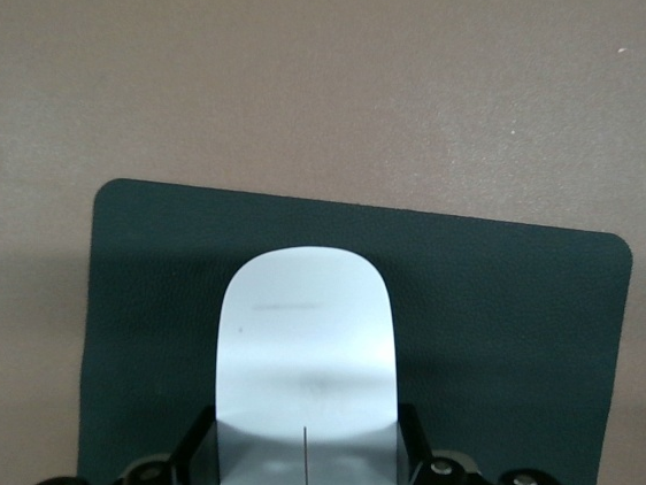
Prompt: Give the 3D distance separating pixel [283, 290] and the mouse @ [307, 371].
Response: 2.7cm.

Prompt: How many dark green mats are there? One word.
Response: One

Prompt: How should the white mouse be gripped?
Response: Gently, by its sides

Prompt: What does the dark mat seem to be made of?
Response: It seems to be made of leather or imitation leather.

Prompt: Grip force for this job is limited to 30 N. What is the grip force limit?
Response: 30 N

